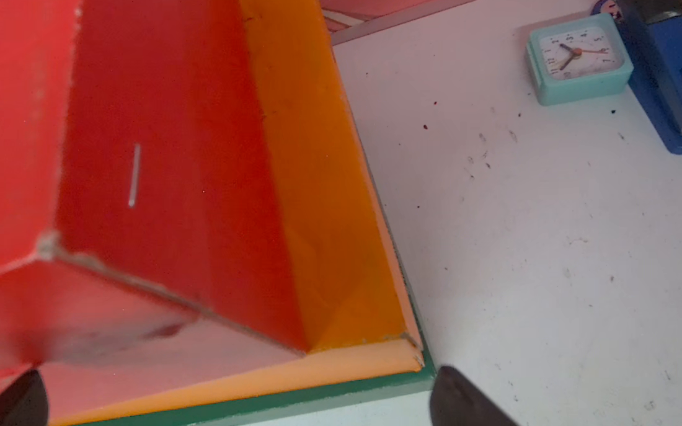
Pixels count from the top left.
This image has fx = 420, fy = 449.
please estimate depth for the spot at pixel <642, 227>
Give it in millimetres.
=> 381 mm
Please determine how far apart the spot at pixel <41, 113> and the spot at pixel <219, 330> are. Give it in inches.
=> 2.5 in
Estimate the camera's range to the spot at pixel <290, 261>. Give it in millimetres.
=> 170 mm
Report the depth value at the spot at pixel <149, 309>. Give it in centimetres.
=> 7.9 cm
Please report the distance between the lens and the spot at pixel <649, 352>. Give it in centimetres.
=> 35.4 cm
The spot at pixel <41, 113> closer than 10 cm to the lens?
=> yep
